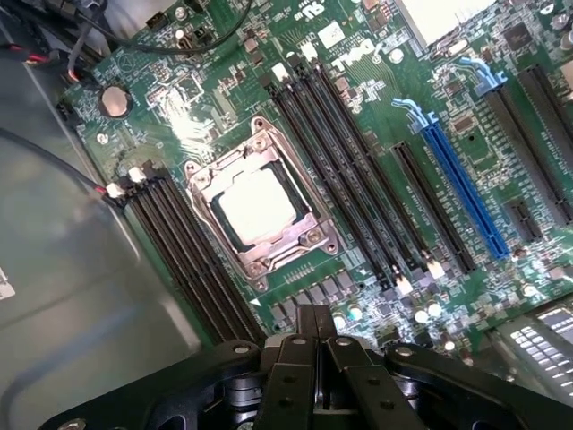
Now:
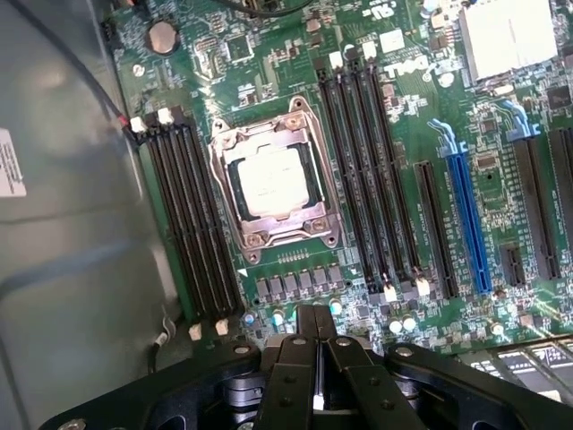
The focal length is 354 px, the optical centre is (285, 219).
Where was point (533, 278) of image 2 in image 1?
[550, 227]
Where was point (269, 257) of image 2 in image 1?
[276, 281]
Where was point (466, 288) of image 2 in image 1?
[483, 256]
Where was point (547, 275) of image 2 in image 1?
[563, 221]
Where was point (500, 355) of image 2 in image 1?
[540, 316]
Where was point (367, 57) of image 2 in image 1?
[310, 59]
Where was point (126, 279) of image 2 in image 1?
[141, 341]
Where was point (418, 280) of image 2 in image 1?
[429, 264]
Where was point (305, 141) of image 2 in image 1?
[276, 158]
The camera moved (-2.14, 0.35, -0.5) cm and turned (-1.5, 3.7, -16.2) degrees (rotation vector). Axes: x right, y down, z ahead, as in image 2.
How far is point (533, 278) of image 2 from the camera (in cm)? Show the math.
Match in image 1: (550, 227)
Lens distortion: small
With the camera's turn undone = (550, 227) rotated by (1.5, -3.7, 16.2) degrees = (505, 285)
Parallax in x = 505 − 533 = -28 px
Pixels from centre = 505 − 285 = 220 px
Depth = (focal length × move right − pixels from centre × move ahead) / parallax = (354 × (-2.14) − 220 × (-0.5)) / (-28) = (-757.56 − (-110)) / (-28) = -647.56 / (-28) = 23.1 cm
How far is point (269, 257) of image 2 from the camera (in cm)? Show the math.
Match in image 1: (276, 281)
Lens distortion: small
With the camera's turn undone = (276, 281) rotated by (1.5, -3.7, 16.2) degrees = (238, 264)
Parallax in x = 238 − 269 = -31 px
Pixels from centre = 238 − 285 = -47 px
Depth = (focal length × move right − pixels from centre × move ahead) / parallax = (354 × (-2.14) − (-47) × (-0.5)) / (-31) = (-757.56 − 23.5) / (-31) = -781.06 / (-31) = 25.2 cm
